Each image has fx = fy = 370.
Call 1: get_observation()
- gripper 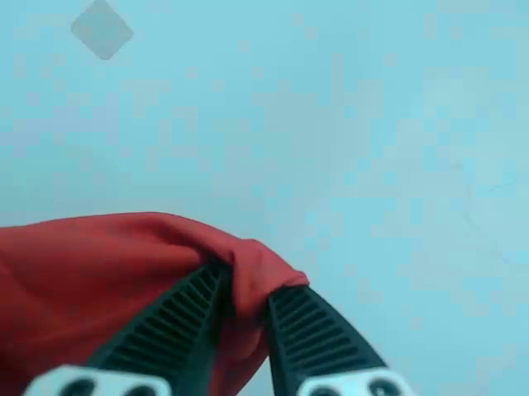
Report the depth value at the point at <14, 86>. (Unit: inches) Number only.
20.5
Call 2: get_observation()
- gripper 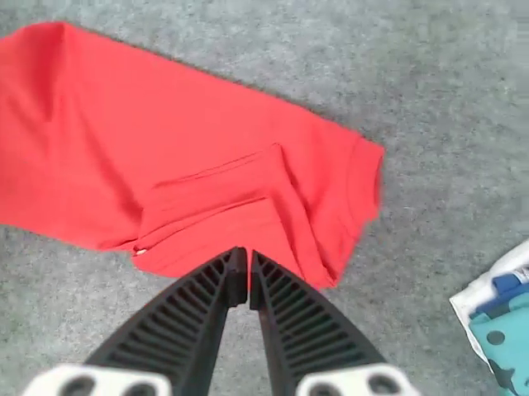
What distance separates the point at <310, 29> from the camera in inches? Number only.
10.8
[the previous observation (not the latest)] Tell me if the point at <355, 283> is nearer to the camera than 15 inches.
No.
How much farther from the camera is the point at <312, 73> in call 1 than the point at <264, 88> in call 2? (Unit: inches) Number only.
12.0
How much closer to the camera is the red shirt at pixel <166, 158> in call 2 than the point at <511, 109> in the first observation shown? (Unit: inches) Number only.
12.9
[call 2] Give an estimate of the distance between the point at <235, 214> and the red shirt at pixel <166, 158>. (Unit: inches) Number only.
2.7
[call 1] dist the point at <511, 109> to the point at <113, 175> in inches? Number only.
25.1
